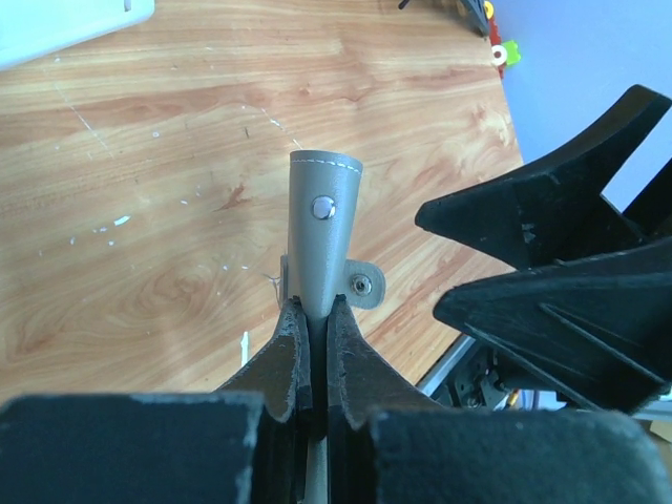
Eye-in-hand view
(1) Looking at this photo, is the point at (626, 111) or the point at (390, 310) farther from where the picture was taken?
(A) the point at (390, 310)
(B) the point at (626, 111)
Solution: A
(2) How far is the point at (309, 344) from where the picture was taken?
(A) 6 centimetres
(B) 10 centimetres
Solution: B
(3) Is the point at (64, 177) at less than 43 centimetres from the camera?
(A) Yes
(B) No
Solution: A
(4) Can you estimate how far the point at (626, 111) is from the point at (64, 177)?
(A) 13 centimetres
(B) 26 centimetres
Solution: B
(5) Who's farther from the camera here, the point at (316, 330) or the point at (381, 125)?
(A) the point at (381, 125)
(B) the point at (316, 330)
Solution: A
